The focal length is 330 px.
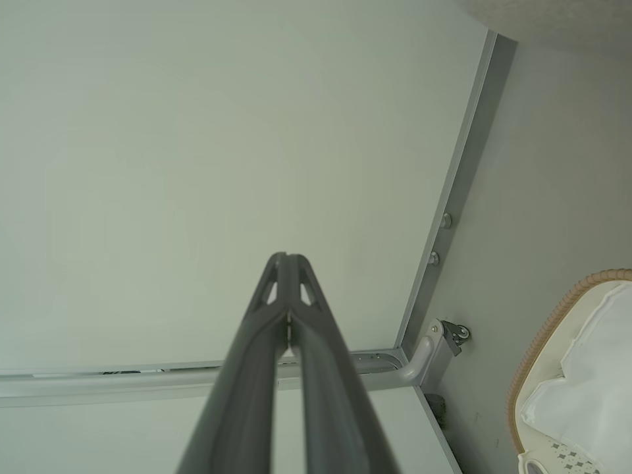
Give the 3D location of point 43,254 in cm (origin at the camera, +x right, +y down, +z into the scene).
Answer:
(-57.1, 3.7, 60.4)

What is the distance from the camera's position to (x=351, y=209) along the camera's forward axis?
2.348ft

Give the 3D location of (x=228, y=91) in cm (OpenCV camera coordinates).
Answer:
(-15.4, -25.5, 54.8)

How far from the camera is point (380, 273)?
2.700 ft

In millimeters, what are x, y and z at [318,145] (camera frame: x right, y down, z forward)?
(4, -178, 629)

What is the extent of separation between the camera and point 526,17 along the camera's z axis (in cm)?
25.6

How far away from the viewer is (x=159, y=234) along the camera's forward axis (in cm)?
64.8

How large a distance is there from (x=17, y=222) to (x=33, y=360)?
0.425m

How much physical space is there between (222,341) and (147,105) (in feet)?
1.946

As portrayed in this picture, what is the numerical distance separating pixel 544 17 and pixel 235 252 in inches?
24.17

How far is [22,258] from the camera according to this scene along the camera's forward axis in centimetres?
59.7

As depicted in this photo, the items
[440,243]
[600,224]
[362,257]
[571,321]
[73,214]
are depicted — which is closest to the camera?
[571,321]

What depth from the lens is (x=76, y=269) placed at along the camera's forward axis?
64.0 centimetres

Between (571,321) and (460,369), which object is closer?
(571,321)

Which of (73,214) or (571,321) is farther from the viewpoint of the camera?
(73,214)

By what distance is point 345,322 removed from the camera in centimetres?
89.0

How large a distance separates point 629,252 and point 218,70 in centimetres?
65.6

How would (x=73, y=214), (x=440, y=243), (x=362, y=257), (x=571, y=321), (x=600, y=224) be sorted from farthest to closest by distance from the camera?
(x=440, y=243) > (x=362, y=257) > (x=73, y=214) > (x=600, y=224) > (x=571, y=321)

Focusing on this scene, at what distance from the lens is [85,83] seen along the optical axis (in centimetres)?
48.5

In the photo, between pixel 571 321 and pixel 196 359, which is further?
pixel 196 359

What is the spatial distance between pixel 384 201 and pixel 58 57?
653 millimetres

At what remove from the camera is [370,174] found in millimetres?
681

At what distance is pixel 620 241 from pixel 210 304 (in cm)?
74.8
